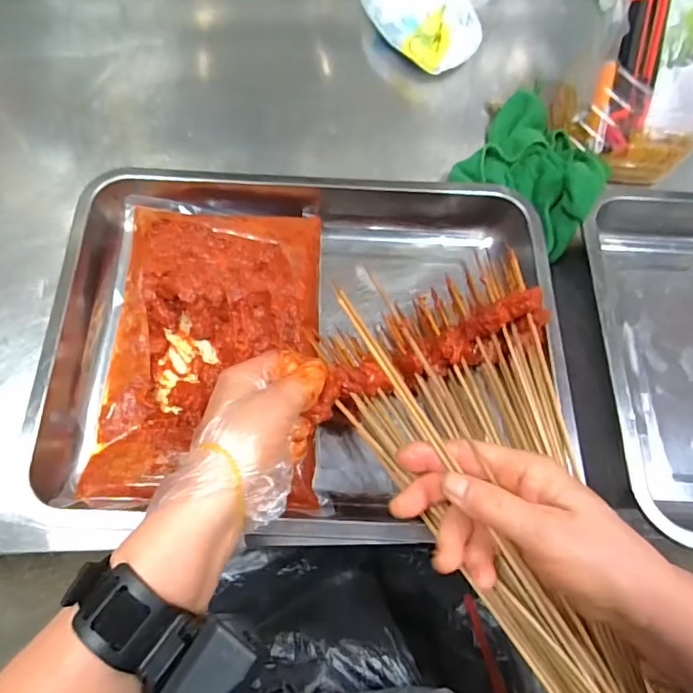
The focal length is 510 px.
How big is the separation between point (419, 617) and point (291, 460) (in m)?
0.225

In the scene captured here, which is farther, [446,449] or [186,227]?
[186,227]

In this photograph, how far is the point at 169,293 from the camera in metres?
0.413

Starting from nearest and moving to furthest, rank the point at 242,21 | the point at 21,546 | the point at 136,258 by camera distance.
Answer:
the point at 21,546
the point at 136,258
the point at 242,21

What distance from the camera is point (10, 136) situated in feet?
1.583

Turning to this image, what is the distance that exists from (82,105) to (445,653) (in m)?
0.601

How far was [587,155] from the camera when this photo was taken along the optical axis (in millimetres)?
498

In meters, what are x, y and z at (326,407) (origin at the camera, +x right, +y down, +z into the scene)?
(-0.015, 0.040, 0.336)

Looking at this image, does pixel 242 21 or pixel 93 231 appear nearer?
pixel 93 231

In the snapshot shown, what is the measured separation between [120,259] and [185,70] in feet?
0.756

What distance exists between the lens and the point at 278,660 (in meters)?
0.339

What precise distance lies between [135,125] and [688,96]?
53.2cm

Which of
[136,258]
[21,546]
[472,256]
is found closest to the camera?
[21,546]

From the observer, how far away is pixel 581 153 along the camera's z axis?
0.502 m

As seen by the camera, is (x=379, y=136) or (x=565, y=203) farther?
(x=379, y=136)

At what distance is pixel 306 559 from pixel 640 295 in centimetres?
38.1

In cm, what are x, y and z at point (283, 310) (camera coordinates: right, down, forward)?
(-5.2, -3.0, 41.1)

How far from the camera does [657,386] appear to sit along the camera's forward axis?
0.458 meters

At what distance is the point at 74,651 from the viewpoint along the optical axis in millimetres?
239

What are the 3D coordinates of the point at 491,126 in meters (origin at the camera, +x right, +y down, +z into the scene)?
(0.147, -0.226, 0.534)

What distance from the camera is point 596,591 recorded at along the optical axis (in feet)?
0.847

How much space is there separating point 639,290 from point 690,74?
215mm

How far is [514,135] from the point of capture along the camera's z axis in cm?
51.0
